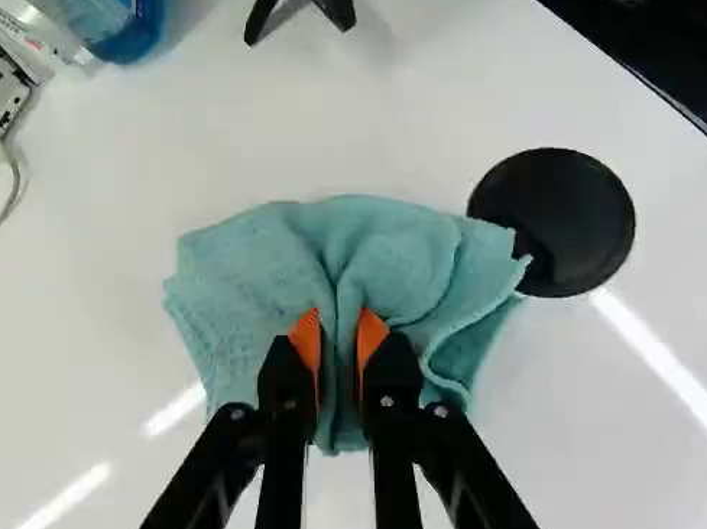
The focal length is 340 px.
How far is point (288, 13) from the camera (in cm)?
25.7
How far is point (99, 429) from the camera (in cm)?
24.6
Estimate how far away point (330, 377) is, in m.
0.135
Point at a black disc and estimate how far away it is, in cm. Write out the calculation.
Position in the image: (568, 207)
Endpoints: (515, 154), (601, 283)
Apparent size = √((601 − 515)² + (283 − 154)²) = 155 px
Physical size ≈ 8.8 cm
Distance = focal length × physical size ÷ apparent size = 340 × 8.8 ÷ 155 = 19.3 cm
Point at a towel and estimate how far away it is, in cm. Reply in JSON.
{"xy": [440, 275], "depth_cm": 16.7}
